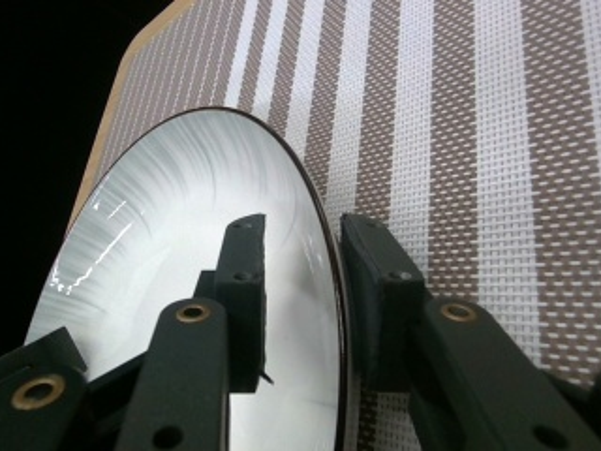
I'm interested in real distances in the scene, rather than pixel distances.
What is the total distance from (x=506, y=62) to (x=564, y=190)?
1.48 inches

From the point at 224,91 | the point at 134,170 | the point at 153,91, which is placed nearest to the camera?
the point at 134,170

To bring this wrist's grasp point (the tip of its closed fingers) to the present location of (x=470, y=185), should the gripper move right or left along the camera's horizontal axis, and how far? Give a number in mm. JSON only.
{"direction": "right", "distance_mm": 40}

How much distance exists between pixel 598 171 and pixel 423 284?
46mm

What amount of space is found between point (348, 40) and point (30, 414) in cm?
14.3

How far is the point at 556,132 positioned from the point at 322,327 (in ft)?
0.219

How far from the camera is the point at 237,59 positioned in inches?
7.80

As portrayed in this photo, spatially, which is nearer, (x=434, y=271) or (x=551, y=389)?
(x=551, y=389)

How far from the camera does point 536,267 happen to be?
8.6cm

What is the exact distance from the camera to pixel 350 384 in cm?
6.4

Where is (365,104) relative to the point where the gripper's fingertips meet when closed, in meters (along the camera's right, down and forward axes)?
(0.020, -0.045, 0.019)

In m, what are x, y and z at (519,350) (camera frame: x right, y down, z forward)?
(0.030, 0.017, 0.059)

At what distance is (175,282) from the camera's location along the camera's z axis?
0.531ft

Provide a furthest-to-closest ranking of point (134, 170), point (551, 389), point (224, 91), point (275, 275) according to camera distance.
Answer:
point (224, 91)
point (134, 170)
point (275, 275)
point (551, 389)

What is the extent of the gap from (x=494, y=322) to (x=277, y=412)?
5.6 centimetres

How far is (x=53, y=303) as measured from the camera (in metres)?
0.185

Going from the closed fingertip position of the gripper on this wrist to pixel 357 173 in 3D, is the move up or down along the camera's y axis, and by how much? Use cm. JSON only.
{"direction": "up", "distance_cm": 2.2}

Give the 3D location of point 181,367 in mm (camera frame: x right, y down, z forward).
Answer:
(-16, 19, 53)

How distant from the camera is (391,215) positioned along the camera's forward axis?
0.368 ft

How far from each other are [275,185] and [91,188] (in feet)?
0.739

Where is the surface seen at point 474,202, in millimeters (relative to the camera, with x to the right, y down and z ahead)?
(40, -6, 99)

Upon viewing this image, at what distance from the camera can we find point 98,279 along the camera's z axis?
0.188 m

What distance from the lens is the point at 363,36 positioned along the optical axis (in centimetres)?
14.3

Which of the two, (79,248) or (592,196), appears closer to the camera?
(592,196)

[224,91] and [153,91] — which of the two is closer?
[224,91]

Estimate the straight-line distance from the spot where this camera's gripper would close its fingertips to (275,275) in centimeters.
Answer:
1.1

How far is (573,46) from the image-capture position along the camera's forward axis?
96 mm
